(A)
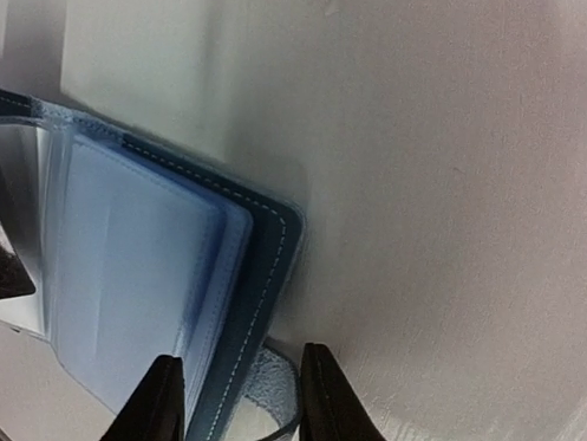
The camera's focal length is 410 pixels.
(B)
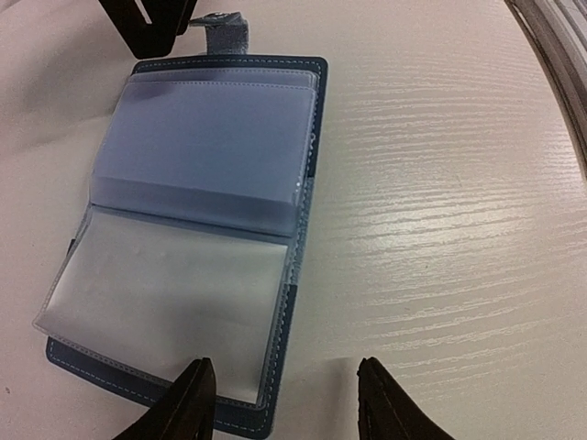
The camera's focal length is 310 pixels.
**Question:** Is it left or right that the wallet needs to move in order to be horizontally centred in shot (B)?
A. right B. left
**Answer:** A

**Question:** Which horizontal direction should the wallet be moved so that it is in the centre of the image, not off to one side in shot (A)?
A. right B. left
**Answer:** A

